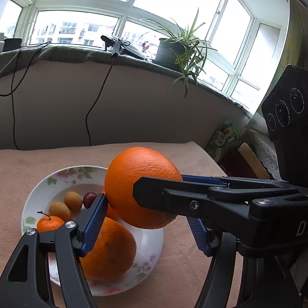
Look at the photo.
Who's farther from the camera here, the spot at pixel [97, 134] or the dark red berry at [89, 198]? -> The spot at pixel [97, 134] is deeper.
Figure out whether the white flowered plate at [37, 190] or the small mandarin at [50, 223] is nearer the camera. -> That would be the small mandarin.
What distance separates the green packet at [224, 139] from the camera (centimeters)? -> The camera is 74 centimeters from the green packet at [224, 139].
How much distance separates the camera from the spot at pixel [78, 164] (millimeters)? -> Looks like 236 millimeters.
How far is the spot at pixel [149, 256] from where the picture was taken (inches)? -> I'd estimate 5 inches.
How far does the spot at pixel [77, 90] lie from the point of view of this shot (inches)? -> The camera is 12 inches from the spot at pixel [77, 90].
